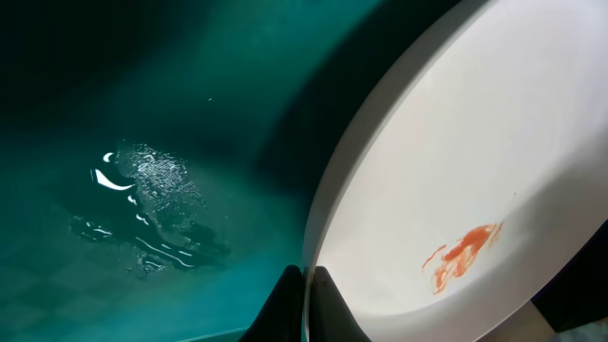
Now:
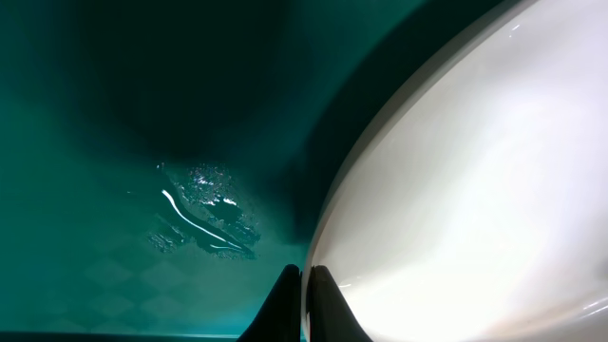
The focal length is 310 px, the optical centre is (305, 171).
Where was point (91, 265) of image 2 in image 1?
[67, 304]
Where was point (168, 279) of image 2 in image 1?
[146, 301]
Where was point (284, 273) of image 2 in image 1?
on the gripper
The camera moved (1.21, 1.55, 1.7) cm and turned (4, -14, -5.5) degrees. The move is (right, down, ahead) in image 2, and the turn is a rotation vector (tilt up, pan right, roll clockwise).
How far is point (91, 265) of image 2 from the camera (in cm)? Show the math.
Match in image 1: (67, 304)
Lens distortion: small
Corrected for the turn = (67, 304) rotated by (-4, 14, 5.5) degrees = (155, 292)
Shift in x = 155 − 91 = 64 px
Pixels from centre = 155 − 305 = -150 px
Depth = (focal length × move right − pixels from centre × move ahead) / shift = (310 × 1.21 − (-150) × 1.7) / 64 = (375.1 − (-255)) / 64 = 630.1 / 64 = 9.8 cm
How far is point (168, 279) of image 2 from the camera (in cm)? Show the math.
Match in image 1: (146, 301)
Lens distortion: small
Corrected for the turn = (146, 301) rotated by (-4, 14, 5.5) degrees = (218, 302)
Shift in x = 218 − 168 = 50 px
Pixels from centre = 218 − 305 = -87 px
Depth = (focal length × move right − pixels from centre × move ahead) / shift = (310 × 1.21 − (-87) × 1.7) / 50 = (375.1 − (-147.9)) / 50 = 523 / 50 = 10.5 cm
